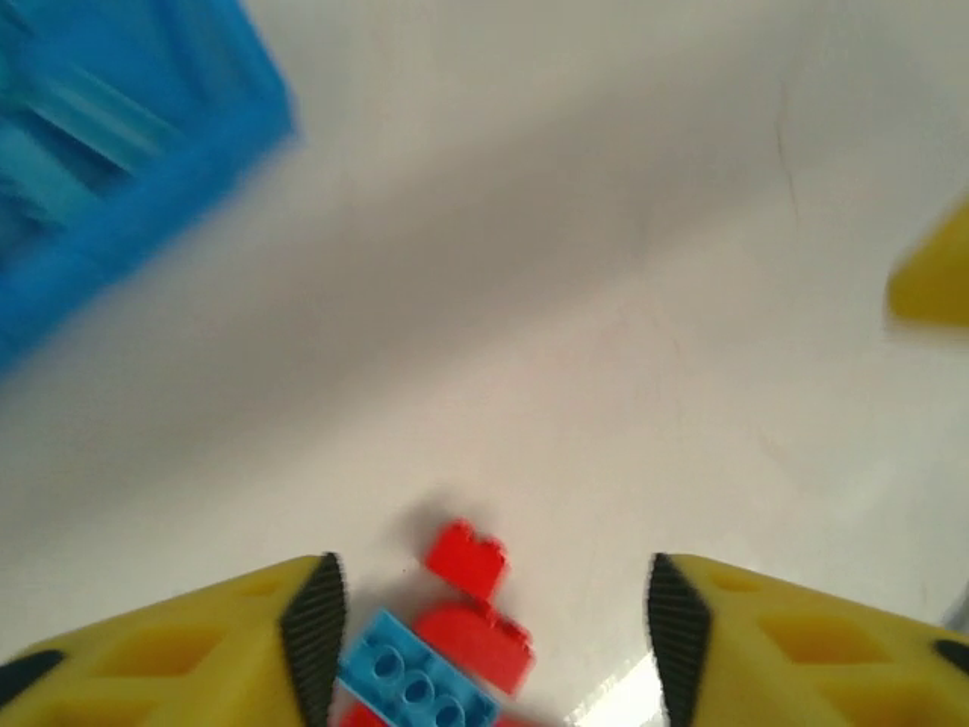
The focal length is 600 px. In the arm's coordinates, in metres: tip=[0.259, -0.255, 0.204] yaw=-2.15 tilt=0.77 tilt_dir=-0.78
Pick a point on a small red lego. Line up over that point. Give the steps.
Small red lego: pixel (465, 559)
Where the gripper would land: (417, 562)
Gap right in the image ≈ 0.018 m
Gap up in the image ≈ 0.001 m
Image right, in the arm's axes = (cos(yaw), sin(yaw)) = (cos(-2.15), sin(-2.15)) = (-0.547, -0.837)
Image up, in the arm's axes = (-sin(yaw), cos(yaw)) = (0.837, -0.547)
Move = gap right * image right + gap up * image up = 0.018 * (-0.547, -0.837) + 0.001 * (0.837, -0.547) = (-0.009, -0.016) m
Goal = tip + move = (0.259, -0.255) + (-0.009, -0.016) = (0.250, -0.271) m
Length of the move = sqrt((-0.009)^2 + (-0.016)^2) = 0.018 m
Lined up already (within 0.02 m)? 0.018 < 0.02, so yes
